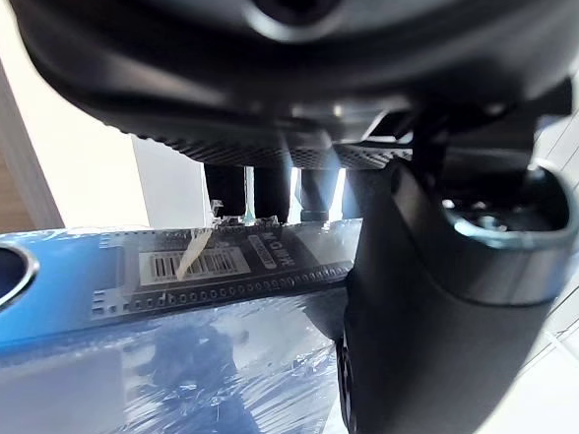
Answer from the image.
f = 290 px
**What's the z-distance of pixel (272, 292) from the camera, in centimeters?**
approx. 7.8 centimeters

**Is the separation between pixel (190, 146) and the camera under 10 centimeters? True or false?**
true

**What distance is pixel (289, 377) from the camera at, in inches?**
approx. 3.8 inches

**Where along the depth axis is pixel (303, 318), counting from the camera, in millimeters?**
approx. 83 millimeters

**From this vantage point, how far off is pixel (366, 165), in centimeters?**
approx. 8.3 centimeters

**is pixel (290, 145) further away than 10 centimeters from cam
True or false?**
false

